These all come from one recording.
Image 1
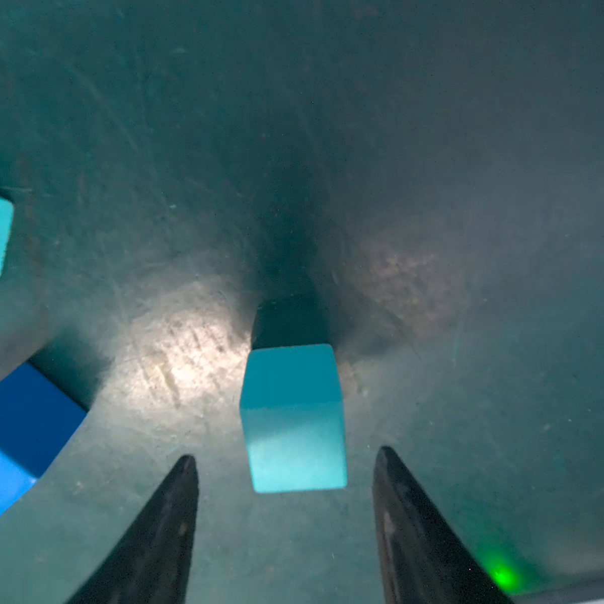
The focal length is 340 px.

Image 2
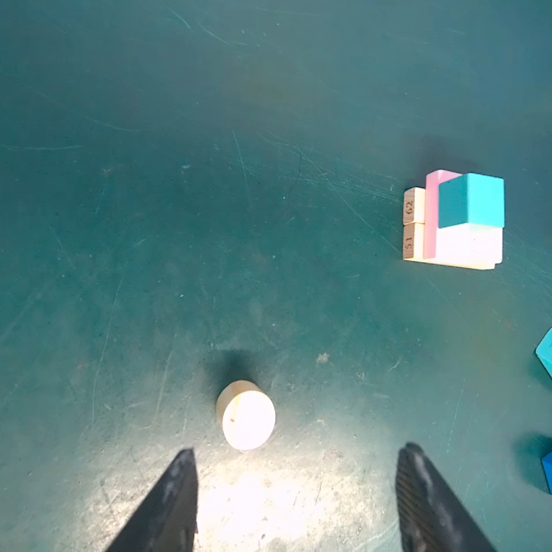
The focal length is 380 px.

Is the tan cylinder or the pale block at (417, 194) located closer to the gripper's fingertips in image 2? the tan cylinder
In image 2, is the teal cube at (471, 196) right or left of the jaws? right
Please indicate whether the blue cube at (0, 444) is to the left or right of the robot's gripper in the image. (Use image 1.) left
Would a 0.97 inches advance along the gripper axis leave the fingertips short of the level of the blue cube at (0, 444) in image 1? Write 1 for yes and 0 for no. 0
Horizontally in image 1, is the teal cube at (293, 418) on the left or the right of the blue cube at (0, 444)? right
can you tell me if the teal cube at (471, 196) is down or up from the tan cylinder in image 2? up
